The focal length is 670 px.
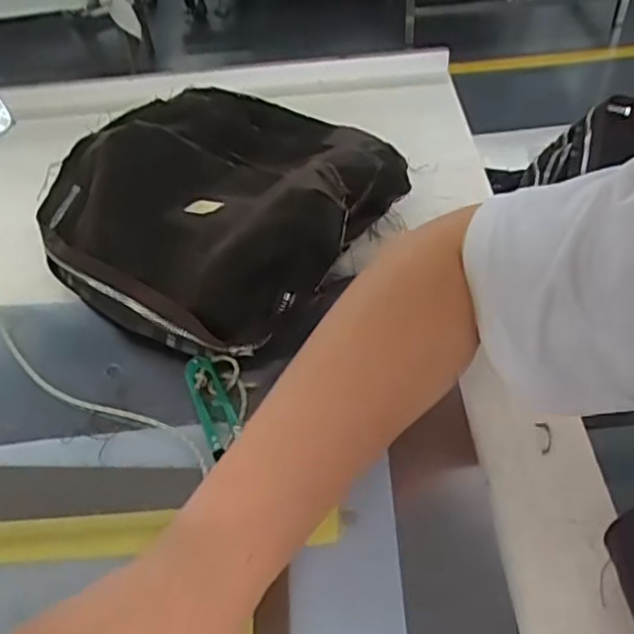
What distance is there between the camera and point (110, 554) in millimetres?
366

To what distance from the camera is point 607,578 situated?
1.142 ft

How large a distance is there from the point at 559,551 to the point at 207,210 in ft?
1.084

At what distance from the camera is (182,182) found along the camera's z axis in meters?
0.533

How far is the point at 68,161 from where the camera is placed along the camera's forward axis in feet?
1.818

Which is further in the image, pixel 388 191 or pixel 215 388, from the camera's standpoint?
pixel 388 191

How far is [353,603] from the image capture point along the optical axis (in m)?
0.336

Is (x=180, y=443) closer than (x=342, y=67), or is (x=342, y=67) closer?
(x=180, y=443)

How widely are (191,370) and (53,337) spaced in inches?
4.60

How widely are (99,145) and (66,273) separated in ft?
0.355

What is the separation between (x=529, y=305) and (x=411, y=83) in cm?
46.7

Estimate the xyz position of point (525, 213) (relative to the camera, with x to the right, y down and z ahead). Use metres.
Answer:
(0.106, -0.053, 0.343)

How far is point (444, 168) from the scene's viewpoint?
60.6 centimetres

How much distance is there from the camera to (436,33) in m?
2.164

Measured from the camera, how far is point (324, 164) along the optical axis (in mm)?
518

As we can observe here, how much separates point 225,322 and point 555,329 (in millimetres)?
204

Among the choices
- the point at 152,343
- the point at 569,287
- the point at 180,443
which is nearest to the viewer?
the point at 569,287

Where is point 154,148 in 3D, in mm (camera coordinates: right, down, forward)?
(-131, -136, 543)

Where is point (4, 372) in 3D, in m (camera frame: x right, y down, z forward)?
(-0.211, 0.037, 0.454)

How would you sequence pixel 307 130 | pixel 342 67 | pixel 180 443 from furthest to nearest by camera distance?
pixel 342 67
pixel 307 130
pixel 180 443

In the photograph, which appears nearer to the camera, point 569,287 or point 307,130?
point 569,287

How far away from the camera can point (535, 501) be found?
378 mm

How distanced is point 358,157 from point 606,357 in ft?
0.877
